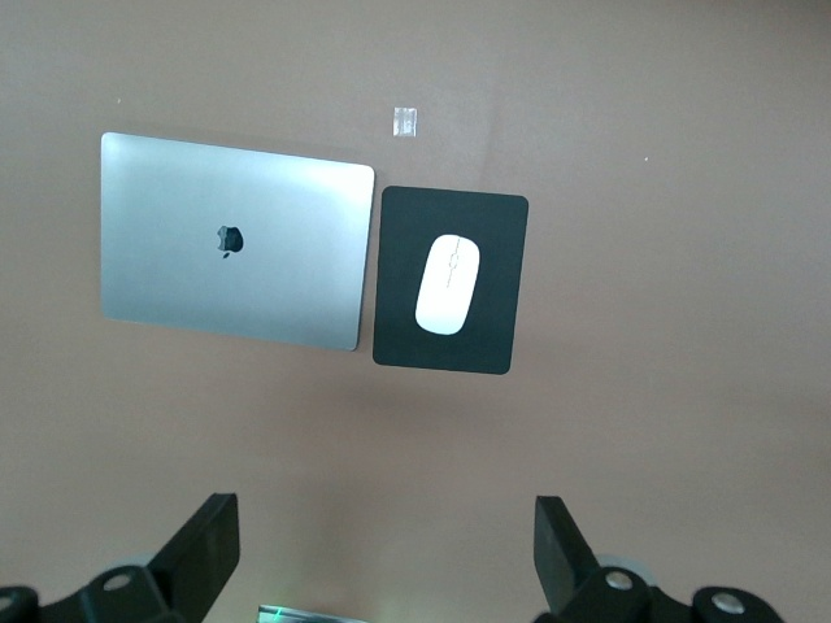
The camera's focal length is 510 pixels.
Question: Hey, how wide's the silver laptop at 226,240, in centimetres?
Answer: 21.0 centimetres

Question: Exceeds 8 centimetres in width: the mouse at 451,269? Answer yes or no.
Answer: no

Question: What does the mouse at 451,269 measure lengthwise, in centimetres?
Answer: 11.3 centimetres

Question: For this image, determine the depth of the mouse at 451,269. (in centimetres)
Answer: 57.0 centimetres

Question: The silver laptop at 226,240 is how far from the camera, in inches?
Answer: 22.3 inches

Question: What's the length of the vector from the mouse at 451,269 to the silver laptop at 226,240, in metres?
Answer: 0.256 metres

